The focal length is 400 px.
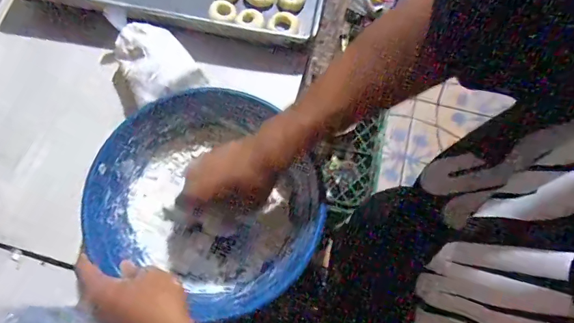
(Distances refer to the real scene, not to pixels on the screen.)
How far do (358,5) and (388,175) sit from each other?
34.36 inches

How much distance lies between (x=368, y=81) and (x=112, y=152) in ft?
1.008

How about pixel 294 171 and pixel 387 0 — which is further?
pixel 387 0

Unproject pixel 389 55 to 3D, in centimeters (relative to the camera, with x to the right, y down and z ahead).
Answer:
(10.5, -10.9, 41.7)

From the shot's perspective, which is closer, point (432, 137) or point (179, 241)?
point (179, 241)

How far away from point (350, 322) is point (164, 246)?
242mm

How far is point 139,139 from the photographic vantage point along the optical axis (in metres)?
0.491

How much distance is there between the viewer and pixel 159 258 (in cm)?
49.3

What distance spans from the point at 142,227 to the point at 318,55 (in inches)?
16.83

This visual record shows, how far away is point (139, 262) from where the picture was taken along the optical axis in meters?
0.482

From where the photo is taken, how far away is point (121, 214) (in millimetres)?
480

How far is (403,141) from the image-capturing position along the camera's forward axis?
160.2cm

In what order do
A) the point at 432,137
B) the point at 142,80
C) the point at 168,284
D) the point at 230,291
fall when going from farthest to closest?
the point at 432,137 → the point at 142,80 → the point at 230,291 → the point at 168,284

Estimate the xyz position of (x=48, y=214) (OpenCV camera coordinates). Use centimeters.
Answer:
(-32.4, 7.2, 53.0)

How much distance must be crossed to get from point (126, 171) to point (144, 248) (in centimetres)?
9.9

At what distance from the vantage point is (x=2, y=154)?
54.1 centimetres

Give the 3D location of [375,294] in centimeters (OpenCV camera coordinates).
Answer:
(8.5, 12.9, 40.3)

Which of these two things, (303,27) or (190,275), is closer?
(190,275)

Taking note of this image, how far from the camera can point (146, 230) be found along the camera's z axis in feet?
1.651

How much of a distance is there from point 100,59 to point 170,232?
11.11 inches

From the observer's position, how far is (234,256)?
0.498 m

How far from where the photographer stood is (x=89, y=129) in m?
0.558

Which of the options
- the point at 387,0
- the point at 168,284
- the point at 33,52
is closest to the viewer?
the point at 168,284
